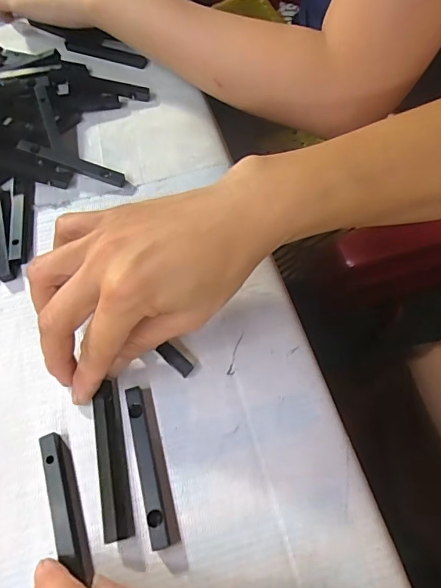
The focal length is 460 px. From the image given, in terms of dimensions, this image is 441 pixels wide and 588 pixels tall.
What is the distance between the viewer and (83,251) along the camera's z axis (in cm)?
23.1

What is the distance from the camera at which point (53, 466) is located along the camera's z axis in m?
0.243

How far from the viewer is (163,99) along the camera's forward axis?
359 mm

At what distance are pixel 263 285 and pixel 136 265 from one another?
101 mm

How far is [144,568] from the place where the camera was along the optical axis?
22.8 centimetres

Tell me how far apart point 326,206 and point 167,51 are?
0.189m

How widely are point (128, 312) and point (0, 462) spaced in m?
0.112

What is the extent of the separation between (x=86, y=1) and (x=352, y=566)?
38.5 cm

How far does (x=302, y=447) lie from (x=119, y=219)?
149mm

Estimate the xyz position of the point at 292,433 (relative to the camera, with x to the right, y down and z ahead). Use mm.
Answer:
(38, 72, 249)

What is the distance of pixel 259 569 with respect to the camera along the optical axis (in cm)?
22.5

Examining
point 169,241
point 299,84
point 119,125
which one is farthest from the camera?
point 119,125

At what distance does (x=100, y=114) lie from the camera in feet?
1.151

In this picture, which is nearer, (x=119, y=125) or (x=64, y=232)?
(x=64, y=232)

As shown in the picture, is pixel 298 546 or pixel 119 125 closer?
pixel 298 546

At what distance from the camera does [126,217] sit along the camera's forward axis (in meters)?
0.230

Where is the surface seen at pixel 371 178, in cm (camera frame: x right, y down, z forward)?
(7.8, -6.0, 22.9)

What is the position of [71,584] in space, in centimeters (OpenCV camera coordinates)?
(-5.7, 11.0, 19.2)

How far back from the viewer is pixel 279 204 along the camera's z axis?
8.75 inches

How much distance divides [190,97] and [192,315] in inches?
8.31

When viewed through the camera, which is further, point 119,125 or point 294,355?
point 119,125

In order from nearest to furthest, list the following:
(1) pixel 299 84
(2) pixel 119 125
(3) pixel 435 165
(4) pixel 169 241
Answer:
(4) pixel 169 241 < (3) pixel 435 165 < (1) pixel 299 84 < (2) pixel 119 125

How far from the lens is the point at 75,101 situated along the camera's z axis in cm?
34.9
